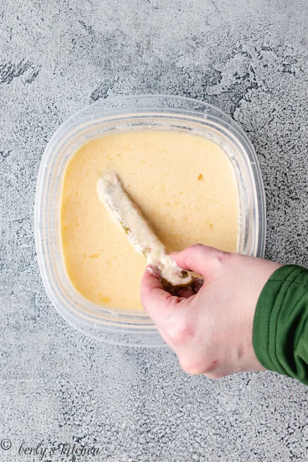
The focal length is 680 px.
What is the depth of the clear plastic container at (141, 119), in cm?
45.8
